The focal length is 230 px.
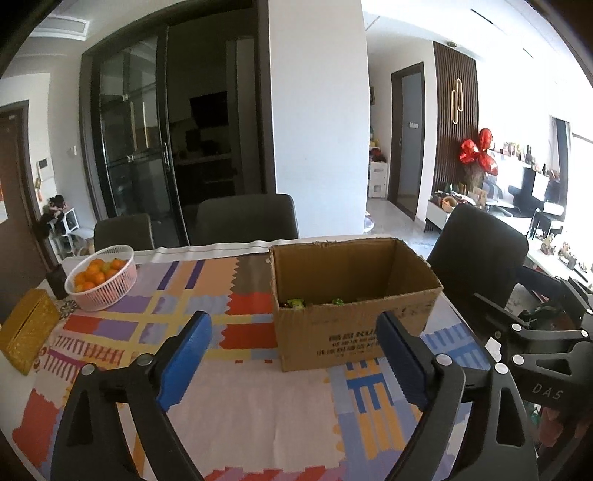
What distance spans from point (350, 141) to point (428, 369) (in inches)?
56.69

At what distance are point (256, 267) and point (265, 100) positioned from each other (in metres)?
1.067

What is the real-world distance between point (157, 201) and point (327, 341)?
1.725 m

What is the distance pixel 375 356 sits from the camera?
13.12 inches

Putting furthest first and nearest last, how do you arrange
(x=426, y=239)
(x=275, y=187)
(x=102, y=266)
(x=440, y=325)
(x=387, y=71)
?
(x=387, y=71) > (x=426, y=239) > (x=275, y=187) > (x=102, y=266) > (x=440, y=325)

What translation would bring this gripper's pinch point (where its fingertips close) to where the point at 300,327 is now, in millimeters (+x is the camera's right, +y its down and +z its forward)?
(8, 57, 135)

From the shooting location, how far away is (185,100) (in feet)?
4.195

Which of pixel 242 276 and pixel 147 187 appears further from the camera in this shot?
pixel 147 187

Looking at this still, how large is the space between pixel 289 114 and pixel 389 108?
2.664 metres

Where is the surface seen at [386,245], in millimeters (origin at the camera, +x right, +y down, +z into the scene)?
(168, -11, 388)

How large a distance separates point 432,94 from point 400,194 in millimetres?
1913

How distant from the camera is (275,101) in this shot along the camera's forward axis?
1.124 metres

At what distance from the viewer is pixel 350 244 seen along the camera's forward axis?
0.380m

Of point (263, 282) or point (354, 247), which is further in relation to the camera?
point (263, 282)

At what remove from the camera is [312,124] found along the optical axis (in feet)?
3.972

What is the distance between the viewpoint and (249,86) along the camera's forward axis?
1.176 m

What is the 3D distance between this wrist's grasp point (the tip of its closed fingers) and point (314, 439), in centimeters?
23.9

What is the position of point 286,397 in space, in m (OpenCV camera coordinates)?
(-0.010, 0.217, 0.289)

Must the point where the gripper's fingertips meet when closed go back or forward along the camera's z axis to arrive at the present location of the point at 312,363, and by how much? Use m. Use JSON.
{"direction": "forward", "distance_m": 0.188}

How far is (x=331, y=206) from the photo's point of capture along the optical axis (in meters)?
1.485

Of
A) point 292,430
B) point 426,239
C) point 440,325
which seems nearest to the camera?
point 292,430

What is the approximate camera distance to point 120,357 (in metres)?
0.320

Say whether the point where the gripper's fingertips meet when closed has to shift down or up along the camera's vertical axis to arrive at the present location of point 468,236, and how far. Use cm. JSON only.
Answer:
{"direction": "up", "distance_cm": 8.9}

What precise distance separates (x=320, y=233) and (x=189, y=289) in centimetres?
116.7

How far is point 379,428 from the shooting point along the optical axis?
0.753 ft

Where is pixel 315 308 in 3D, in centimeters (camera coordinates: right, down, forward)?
(2.5, 6.4, 25.0)

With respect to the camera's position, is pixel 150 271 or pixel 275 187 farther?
pixel 275 187
